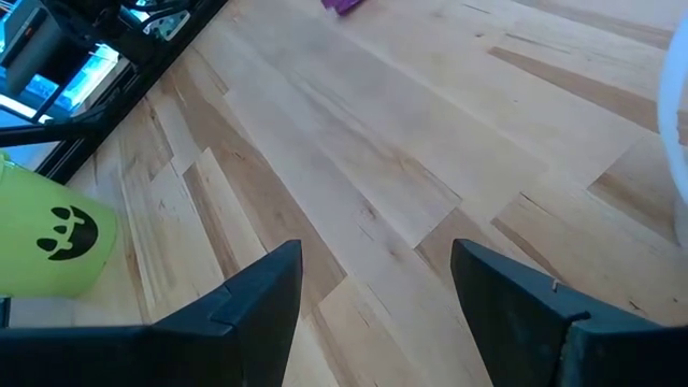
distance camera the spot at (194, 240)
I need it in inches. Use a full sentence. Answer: The camera sees the spot at (194, 240) at a depth of 13 in.
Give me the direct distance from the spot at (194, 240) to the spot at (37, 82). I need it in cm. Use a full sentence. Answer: The vector from the spot at (194, 240) to the spot at (37, 82) has a length of 67 cm.
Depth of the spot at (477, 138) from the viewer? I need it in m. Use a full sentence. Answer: The z-distance from the camera to the spot at (477, 138) is 0.23 m.
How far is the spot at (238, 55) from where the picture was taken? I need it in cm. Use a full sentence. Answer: The distance between the lens and the spot at (238, 55) is 42 cm.
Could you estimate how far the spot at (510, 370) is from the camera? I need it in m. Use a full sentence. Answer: The range from the camera to the spot at (510, 370) is 0.08 m.
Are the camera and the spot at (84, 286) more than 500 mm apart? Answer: Nope.
